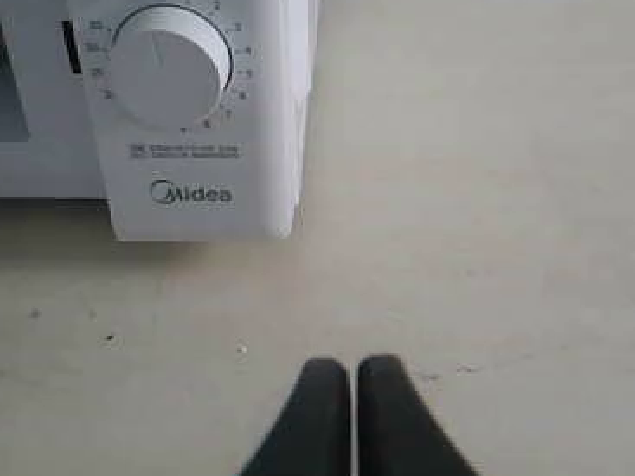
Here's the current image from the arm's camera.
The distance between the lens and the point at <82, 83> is 13.6 inches.
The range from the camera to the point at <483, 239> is 16.7 inches.
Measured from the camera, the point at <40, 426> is 13.6 inches away.
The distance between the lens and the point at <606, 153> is 19.0 inches.
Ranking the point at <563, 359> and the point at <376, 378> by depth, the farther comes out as the point at <563, 359>.
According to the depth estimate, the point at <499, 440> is 12.9 inches from the camera.
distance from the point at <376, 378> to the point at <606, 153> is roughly 16.1 inches
